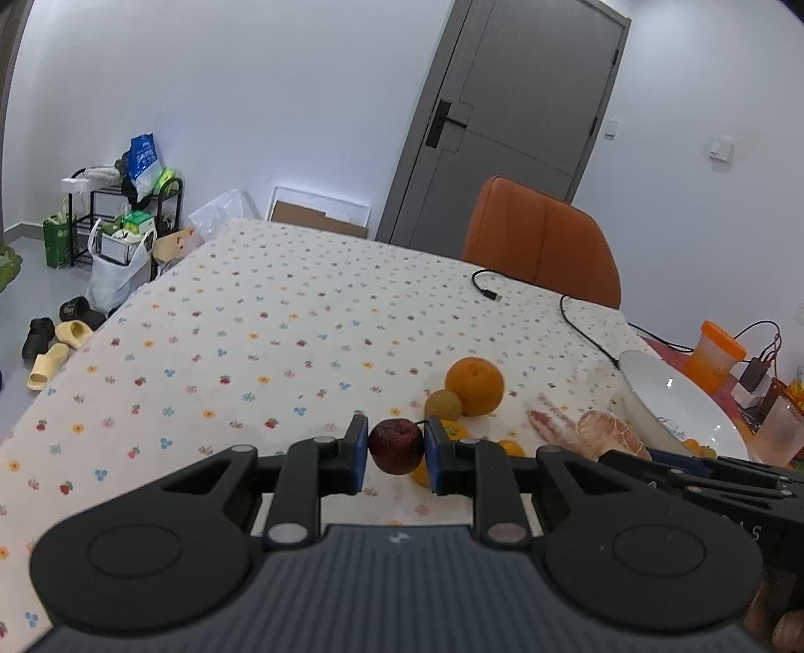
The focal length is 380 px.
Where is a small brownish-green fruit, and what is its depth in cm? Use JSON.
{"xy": [445, 404], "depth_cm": 23.3}
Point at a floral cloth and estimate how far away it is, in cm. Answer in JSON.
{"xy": [277, 332], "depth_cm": 27.6}
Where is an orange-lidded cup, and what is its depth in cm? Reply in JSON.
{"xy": [716, 354], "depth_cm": 43.7}
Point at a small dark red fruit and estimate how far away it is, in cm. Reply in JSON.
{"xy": [395, 440], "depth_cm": 13.1}
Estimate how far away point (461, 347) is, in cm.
34.3
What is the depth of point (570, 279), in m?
0.791
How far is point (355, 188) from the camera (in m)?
1.593
